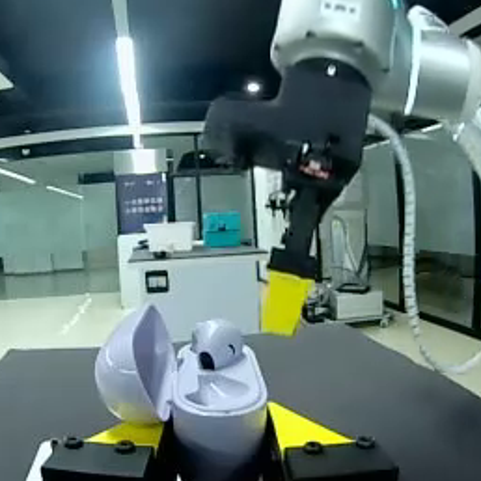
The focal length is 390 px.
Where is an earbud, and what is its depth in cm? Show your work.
Location: (215, 338)
Edge pixels: (192, 351), (242, 335)
Span in pixels = sqrt((242 - 192)^2 + (351 - 335)^2) = 52 px
Physical span: about 1.5 cm
Depth = focal length * physical span / span in pixels = 390 * 1.5 / 52 = 11.2 cm
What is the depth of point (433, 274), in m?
2.98
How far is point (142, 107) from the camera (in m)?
4.45
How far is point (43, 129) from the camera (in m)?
4.41
